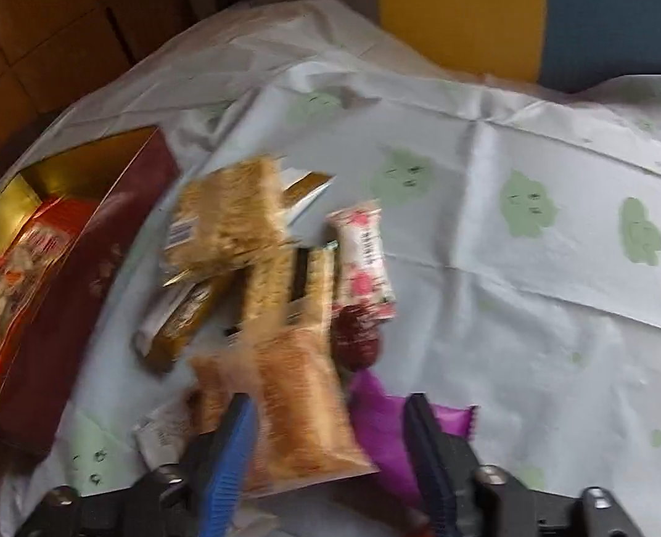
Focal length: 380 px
The maroon outer wall at (90, 301) — depth (cm)? Roughly is fine. Just the number. Answer: 22
Which of the purple packet at (386, 424) and the pale tablecloth at (582, 301) is the camera farther from? Answer: pale tablecloth
If I'm looking through this camera, how far away is the blurred golden pastry packet at (306, 407) (cm)? Roughly is fine. Just the number. Answer: 14
Tell me how far into the scene pixel (193, 33) sits, measured from the camera. Report lengths in cm. Roughly is fine. Just the number. Answer: 71
Camera-to-pink-white packet at (364, 259) range (cm)? Roughly is fine. Just the number. Answer: 21
Work out how far pixel (184, 511) is from the camera's viewpoint. Report lengths in cm. Roughly is fine. Just the number. Answer: 6
Does pixel (507, 200) lie beyond 60 centimetres of the camera? Answer: No
Need the farther of pixel (369, 432) and pixel (378, 89) from the camera. Answer: pixel (378, 89)
